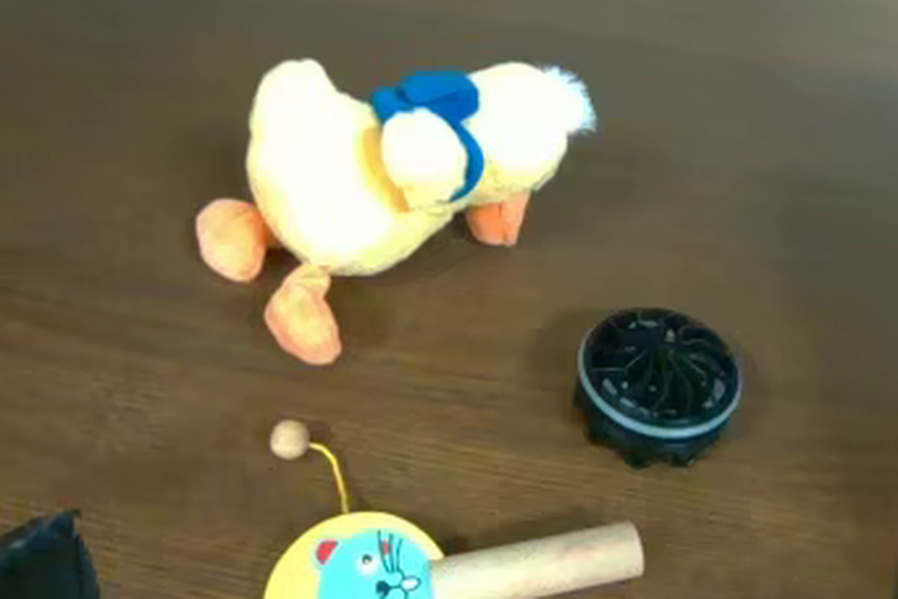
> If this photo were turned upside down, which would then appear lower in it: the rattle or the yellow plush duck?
the yellow plush duck
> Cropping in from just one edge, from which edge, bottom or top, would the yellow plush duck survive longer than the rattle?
bottom
